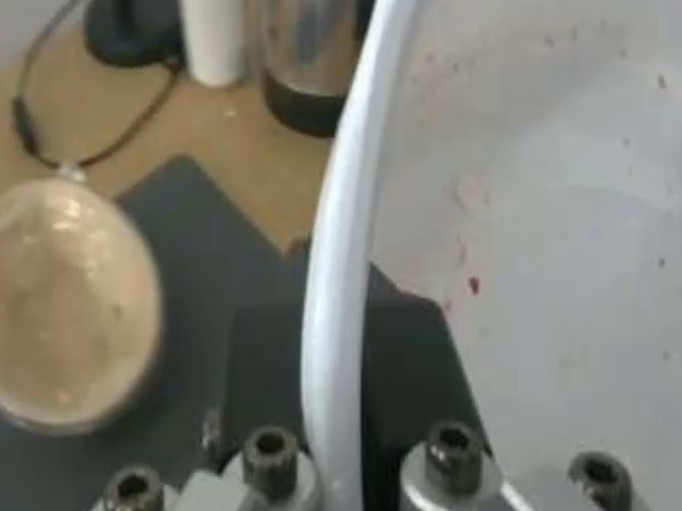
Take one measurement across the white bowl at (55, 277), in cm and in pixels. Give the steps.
Real size ≈ 20.3 cm
Opposite edges: (55, 180), (55, 432)
Apparent size = 432 - 180 = 252 px
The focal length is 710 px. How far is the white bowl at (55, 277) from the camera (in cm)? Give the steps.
Distance = focal length · real size / apparent size = 710 · 20.3 / 252 = 57.2 cm
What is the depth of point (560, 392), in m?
0.182
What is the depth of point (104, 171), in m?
0.742
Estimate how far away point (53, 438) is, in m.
0.551
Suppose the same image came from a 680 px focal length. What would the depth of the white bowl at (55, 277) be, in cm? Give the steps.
Distance = focal length · real size / apparent size = 680 · 20.3 / 252 = 54.8 cm
